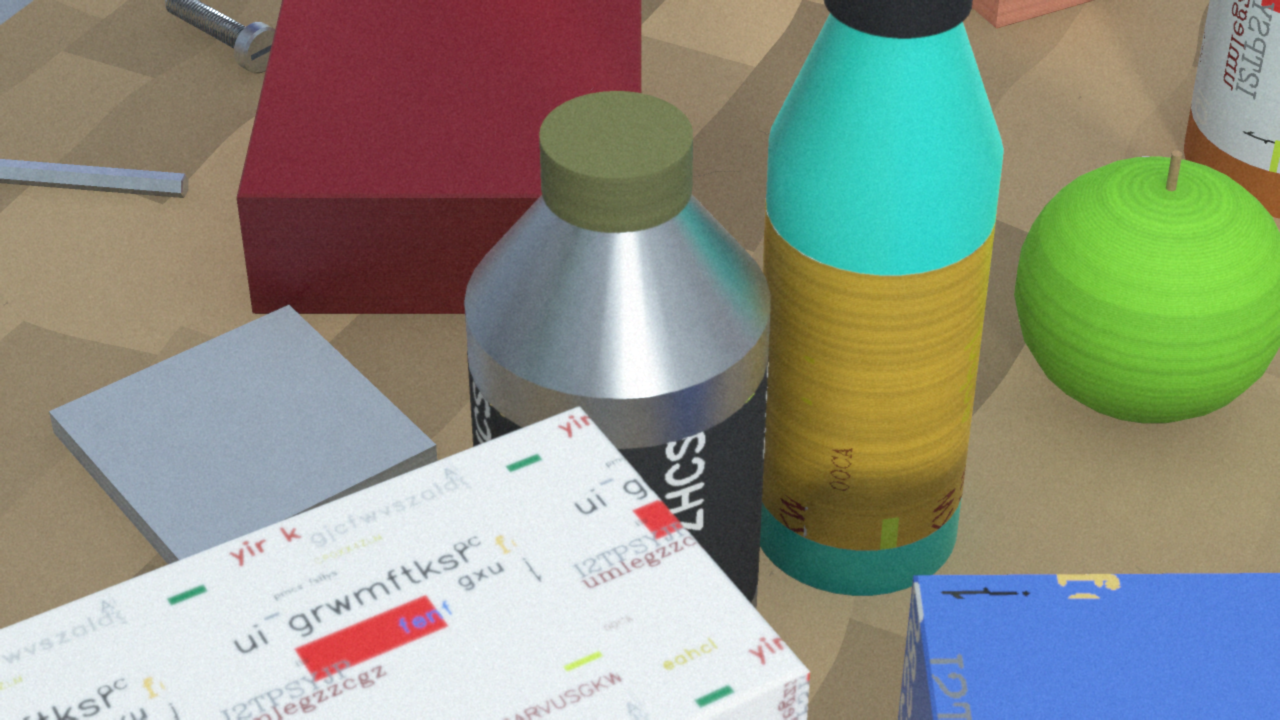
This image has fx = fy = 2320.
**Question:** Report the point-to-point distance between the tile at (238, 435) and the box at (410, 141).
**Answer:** 3.7 inches

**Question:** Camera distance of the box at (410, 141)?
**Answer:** 24.2 inches

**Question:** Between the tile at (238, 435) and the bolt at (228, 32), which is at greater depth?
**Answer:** the bolt

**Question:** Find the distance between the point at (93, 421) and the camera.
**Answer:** 22.7 inches

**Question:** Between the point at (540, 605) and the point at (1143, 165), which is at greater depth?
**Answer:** the point at (1143, 165)

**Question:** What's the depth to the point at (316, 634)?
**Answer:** 12.5 inches

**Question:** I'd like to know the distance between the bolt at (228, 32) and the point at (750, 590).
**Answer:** 11.4 inches

